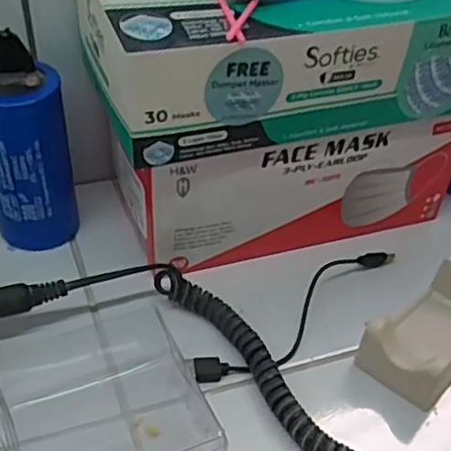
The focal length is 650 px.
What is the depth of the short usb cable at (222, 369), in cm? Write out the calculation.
Edges: (209, 383), (390, 254)
Real span ≈ 12.6 cm
Span in the image = √((390 − 209)² + (383 − 254)²) = 222 px
Distance from the camera = focal length × real span ÷ span in the image = 650 × 12.6 ÷ 222 = 36.9 cm
